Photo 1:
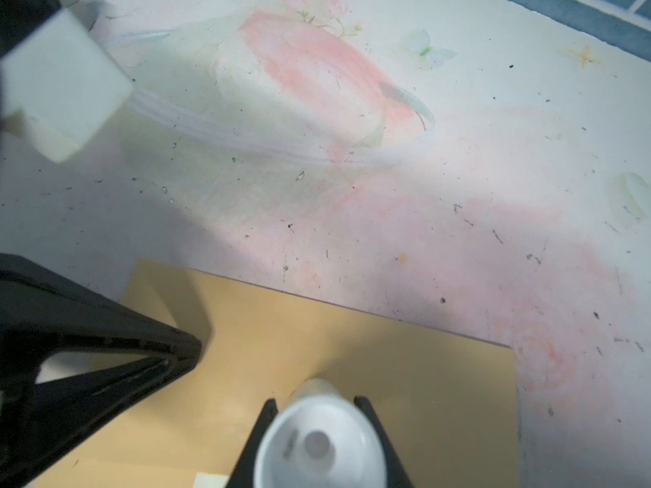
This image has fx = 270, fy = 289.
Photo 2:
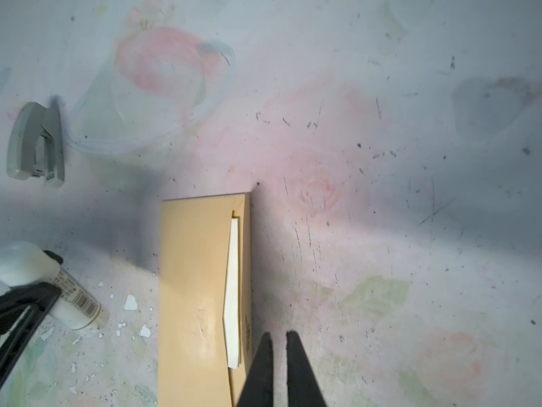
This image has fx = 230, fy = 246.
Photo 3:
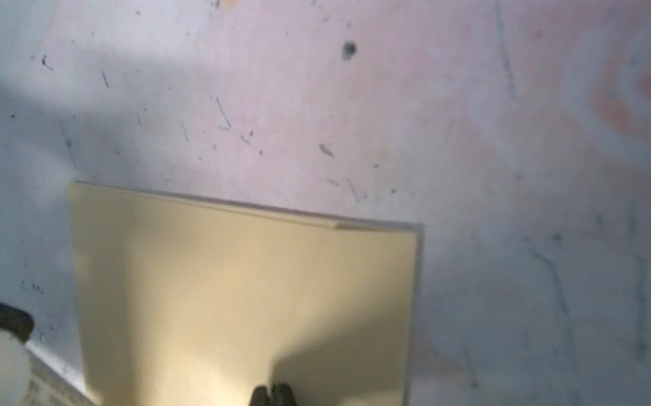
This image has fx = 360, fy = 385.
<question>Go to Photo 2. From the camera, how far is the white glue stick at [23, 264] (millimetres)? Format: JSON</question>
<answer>{"value_mm": 142}</answer>
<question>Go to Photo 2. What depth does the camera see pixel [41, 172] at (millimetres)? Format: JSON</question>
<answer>{"value_mm": 312}</answer>
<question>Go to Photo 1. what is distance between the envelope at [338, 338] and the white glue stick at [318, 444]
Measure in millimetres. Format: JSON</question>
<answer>{"value_mm": 81}</answer>
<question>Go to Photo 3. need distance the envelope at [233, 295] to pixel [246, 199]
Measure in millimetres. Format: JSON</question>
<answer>{"value_mm": 25}</answer>
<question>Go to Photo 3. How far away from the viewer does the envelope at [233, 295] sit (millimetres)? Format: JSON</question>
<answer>{"value_mm": 97}</answer>
